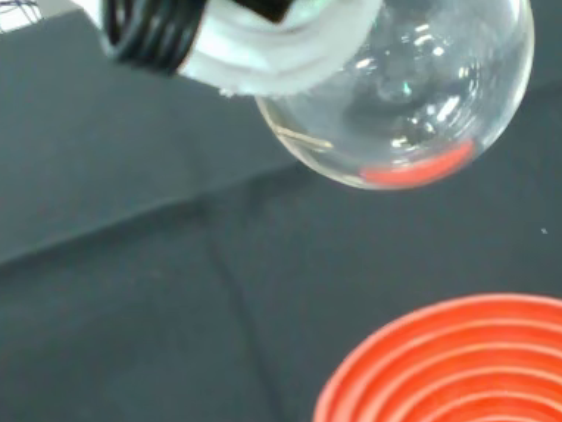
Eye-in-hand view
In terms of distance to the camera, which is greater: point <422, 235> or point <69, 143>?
Measured from the camera, the farther of point <422, 235> and point <69, 143> is point <69, 143>.

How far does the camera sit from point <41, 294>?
Point <41, 294> appears at a camera distance of 16.1 in.

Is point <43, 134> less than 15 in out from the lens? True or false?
false

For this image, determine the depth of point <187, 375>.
In this image, the depth of point <187, 375> is roughly 13.6 in.

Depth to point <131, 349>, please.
The depth at point <131, 349> is 14.4 in.

